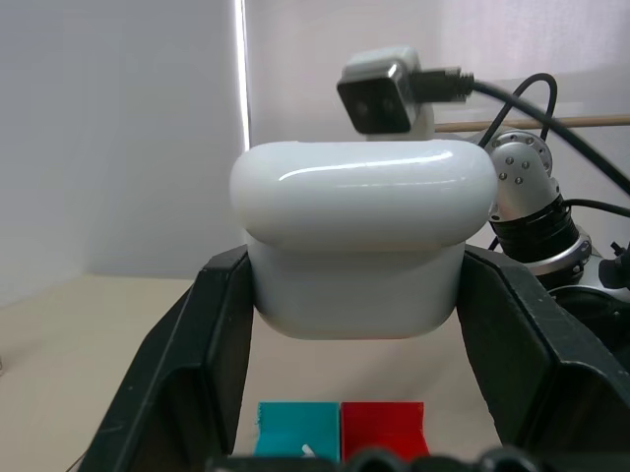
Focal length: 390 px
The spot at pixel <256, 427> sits 34 cm from the camera.
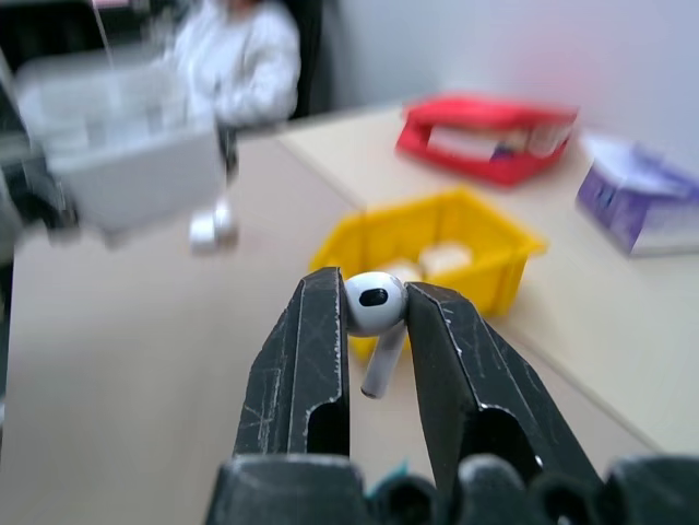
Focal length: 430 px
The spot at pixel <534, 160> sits 57 cm from the camera.
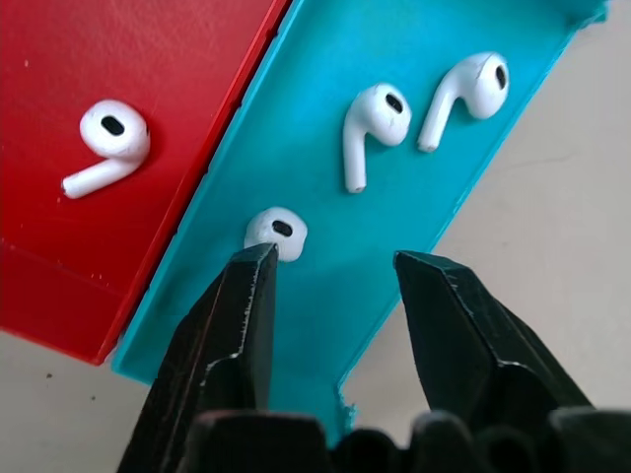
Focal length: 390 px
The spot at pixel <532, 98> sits 12 cm from the camera.
